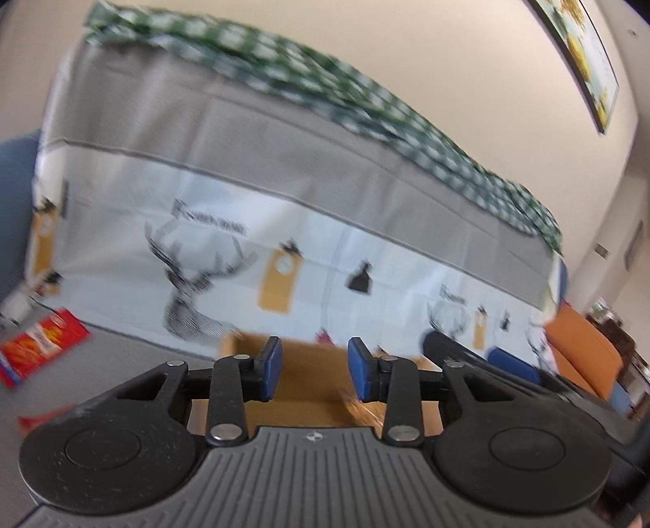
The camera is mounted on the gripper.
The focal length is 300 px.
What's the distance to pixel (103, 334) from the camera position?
317 mm
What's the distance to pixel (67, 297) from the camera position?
323 mm
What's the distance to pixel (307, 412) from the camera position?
357 mm
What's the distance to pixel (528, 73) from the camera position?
698 mm
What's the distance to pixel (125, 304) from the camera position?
377 mm
